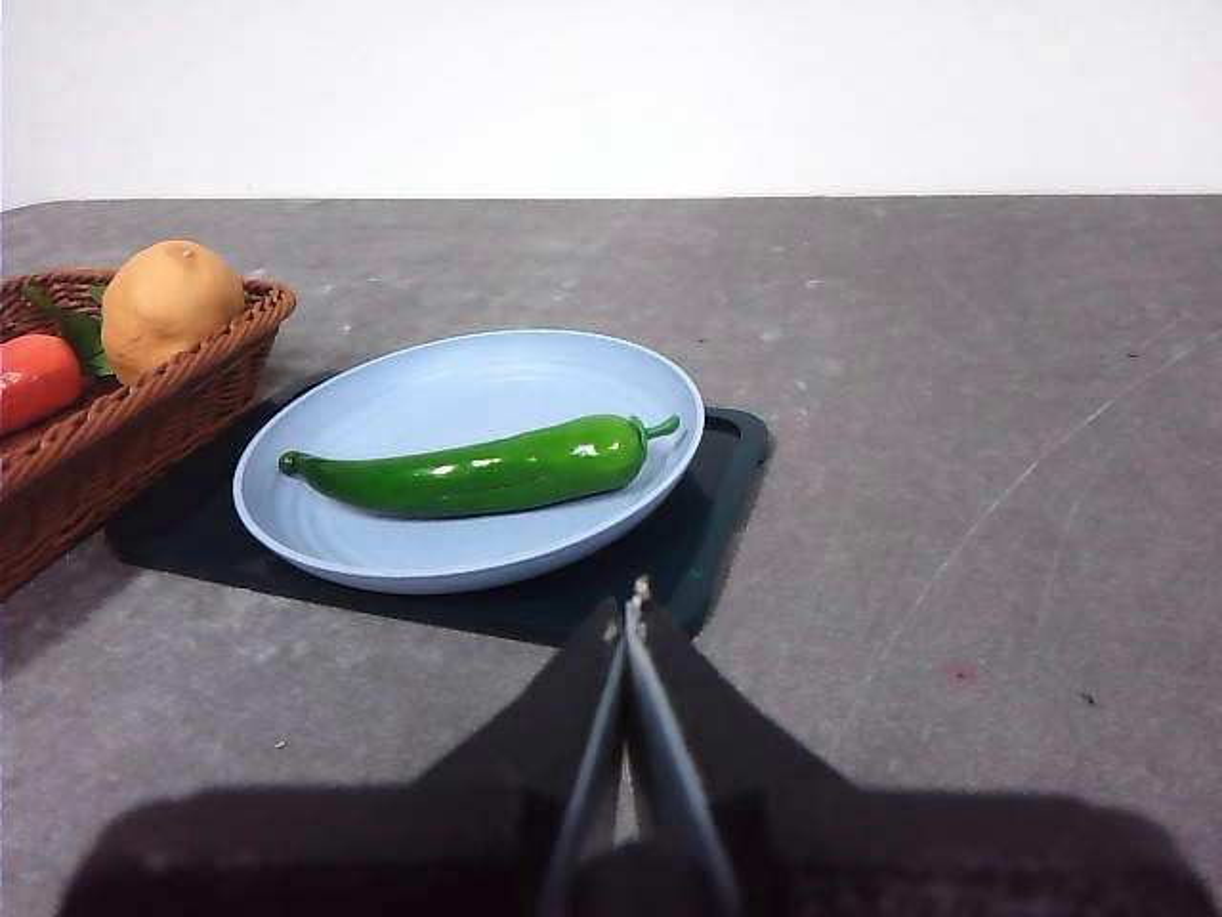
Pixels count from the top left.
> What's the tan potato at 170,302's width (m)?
Somewhere near 0.067 m.
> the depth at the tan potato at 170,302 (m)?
0.394 m or so.
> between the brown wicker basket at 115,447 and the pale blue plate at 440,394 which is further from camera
It would be the pale blue plate.
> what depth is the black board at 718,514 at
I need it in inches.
I'd estimate 13.7 in.
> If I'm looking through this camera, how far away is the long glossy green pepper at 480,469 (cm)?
Estimated at 34.3 cm.
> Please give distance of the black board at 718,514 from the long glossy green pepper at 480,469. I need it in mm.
They're about 98 mm apart.
